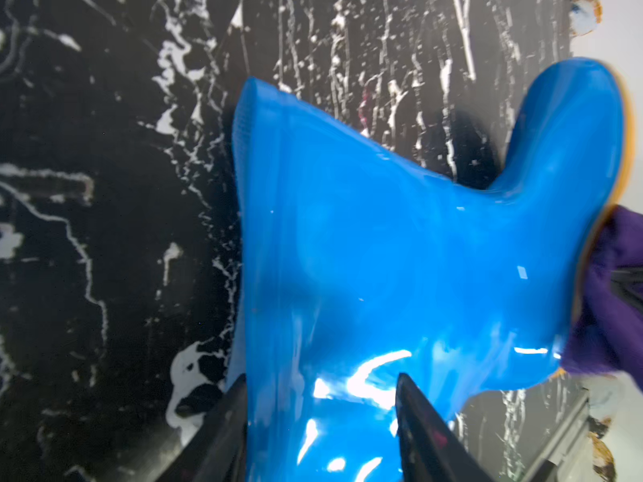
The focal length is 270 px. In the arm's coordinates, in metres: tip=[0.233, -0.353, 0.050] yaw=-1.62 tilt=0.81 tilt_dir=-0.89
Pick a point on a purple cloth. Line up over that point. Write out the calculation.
Purple cloth: at (617, 338)
Going straight down, the gripper lands at: (305, 374)
Offset right in the picture ≈ 0.176 m
Offset up in the picture ≈ -0.005 m (as if seen from straight overhead; perspective puts the point's pixel above the landing spot)
Picture right, in the arm's axes = (cos(yaw), sin(yaw)) = (cos(-1.62), sin(-1.62)) = (-0.049, -0.999)
Picture up, in the arm's axes = (-sin(yaw), cos(yaw)) = (0.999, -0.049)
Move = offset right · picture right + offset up · picture up = 0.176 · (-0.049, -0.999) + (-0.005) · (0.999, -0.049) = (-0.014, -0.176) m
Target = tip + move = (0.233, -0.353) + (-0.014, -0.176) = (0.219, -0.529) m
Distance to move = √((-0.014)² + (-0.176)²) = 0.177 m
Lined up already (within 0.02 m)? 0.177 ≥ 0.02, so no
